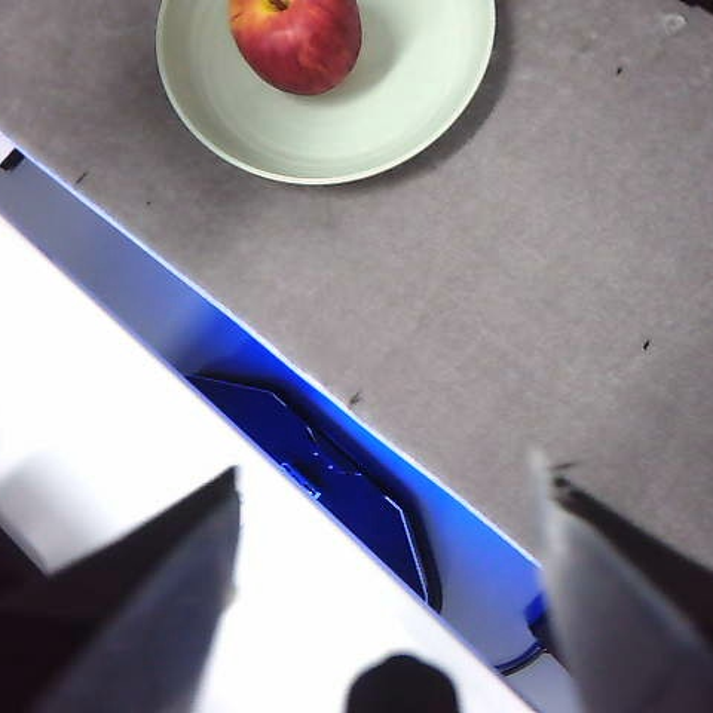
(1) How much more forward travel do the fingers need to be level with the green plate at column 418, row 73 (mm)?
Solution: about 320 millimeters
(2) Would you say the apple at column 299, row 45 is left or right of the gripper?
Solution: left
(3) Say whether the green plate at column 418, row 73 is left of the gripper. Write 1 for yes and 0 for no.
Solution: 0
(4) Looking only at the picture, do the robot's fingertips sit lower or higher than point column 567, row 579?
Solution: higher
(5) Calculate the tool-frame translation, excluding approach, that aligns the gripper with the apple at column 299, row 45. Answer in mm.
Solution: left: 47 millimeters / up: 96 millimeters
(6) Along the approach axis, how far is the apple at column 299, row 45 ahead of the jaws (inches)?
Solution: about 10.6 inches
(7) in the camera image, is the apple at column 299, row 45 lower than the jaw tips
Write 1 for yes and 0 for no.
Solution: 0
